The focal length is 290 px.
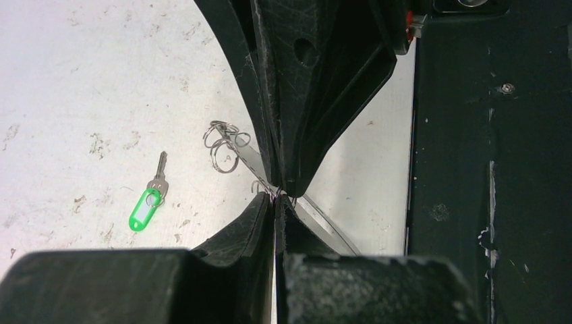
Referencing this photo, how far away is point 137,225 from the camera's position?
0.31 metres

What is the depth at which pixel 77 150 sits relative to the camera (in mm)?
352

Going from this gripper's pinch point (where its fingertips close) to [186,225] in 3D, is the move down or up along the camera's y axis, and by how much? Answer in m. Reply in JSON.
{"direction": "down", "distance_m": 0.044}

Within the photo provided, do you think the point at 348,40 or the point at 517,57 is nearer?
the point at 348,40

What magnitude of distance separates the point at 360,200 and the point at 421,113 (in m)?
0.10

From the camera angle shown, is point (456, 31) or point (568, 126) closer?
point (568, 126)

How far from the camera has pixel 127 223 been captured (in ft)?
1.02

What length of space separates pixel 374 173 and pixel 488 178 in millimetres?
95

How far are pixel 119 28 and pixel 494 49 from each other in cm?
45.0

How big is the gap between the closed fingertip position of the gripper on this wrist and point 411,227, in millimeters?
160

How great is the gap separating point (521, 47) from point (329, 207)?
0.779ft

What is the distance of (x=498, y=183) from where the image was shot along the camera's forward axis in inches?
9.76

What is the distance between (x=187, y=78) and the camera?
13.65 inches

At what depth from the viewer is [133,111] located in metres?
0.35

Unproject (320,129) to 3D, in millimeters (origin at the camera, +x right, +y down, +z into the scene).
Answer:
(15, -16, 125)

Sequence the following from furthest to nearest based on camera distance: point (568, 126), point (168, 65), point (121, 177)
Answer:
point (168, 65)
point (121, 177)
point (568, 126)

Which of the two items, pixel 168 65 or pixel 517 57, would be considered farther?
pixel 168 65

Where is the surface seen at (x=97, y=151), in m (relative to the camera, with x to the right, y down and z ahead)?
(-0.223, -0.017, 0.345)

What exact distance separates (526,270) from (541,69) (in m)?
0.18

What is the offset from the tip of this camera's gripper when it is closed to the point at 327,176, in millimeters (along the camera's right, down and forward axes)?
(47, -6, 132)

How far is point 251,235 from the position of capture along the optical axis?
0.09 meters

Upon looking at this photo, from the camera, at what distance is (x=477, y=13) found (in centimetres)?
28.9

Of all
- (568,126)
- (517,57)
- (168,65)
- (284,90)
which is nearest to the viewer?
(284,90)

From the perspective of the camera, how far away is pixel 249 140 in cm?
30.8

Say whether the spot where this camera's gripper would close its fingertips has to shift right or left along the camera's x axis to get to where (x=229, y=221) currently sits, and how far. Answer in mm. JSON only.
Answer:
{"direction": "left", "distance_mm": 49}

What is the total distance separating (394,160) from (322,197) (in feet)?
0.25

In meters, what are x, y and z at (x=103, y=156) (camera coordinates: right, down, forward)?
(-0.213, -0.010, 0.341)
